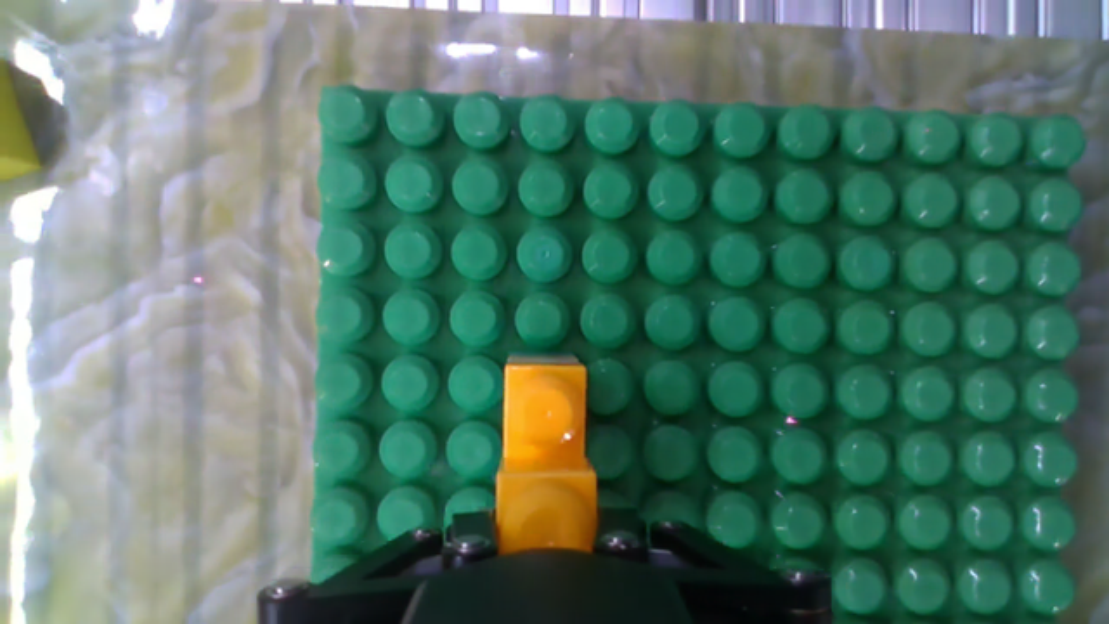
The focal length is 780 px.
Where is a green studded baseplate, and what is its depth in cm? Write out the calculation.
Position in the image: (794, 267)
Edge pixels: (318, 341), (1063, 372)
Span in the image = sqrt((1063 - 318)^2 + (372 - 341)^2) = 746 px
Real span: about 37.1 cm
Depth = focal length * real span / span in the image = 780 * 37.1 / 746 = 38.8 cm
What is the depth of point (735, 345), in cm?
38.1
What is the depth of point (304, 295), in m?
0.428
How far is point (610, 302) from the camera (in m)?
0.376
